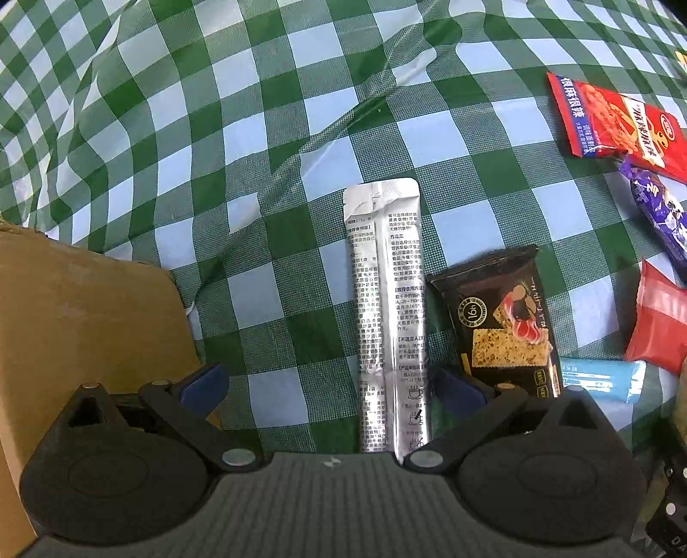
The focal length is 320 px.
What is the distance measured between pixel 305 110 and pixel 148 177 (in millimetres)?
127

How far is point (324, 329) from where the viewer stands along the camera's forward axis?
158mm

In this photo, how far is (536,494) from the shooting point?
0.04 meters

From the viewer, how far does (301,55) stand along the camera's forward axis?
0.17 meters

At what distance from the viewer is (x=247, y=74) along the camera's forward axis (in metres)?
0.18

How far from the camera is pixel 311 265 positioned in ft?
0.54

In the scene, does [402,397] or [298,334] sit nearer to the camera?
[402,397]

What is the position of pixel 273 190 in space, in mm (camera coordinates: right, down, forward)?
(-35, -54, 173)

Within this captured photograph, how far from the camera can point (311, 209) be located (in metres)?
0.17

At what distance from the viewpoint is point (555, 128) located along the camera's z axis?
0.14 meters

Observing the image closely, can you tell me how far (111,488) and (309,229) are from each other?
146mm

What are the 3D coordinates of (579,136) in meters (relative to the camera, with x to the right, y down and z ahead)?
(0.143, -0.088, 0.130)

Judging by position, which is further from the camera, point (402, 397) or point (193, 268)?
point (193, 268)

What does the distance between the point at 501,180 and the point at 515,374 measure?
0.321 ft

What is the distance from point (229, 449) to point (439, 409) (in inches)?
4.25

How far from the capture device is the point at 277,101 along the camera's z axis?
17.9cm

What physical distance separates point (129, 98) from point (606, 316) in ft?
1.12

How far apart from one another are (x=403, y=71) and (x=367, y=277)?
0.427 feet

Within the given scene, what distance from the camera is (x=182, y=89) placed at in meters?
0.18

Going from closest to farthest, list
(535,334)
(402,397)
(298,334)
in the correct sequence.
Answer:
1. (535,334)
2. (402,397)
3. (298,334)

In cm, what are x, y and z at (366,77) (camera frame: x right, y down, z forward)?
(1.9, -12.8, 16.5)

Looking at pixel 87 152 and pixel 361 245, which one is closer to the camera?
pixel 361 245

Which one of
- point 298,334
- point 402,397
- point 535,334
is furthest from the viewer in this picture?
point 298,334
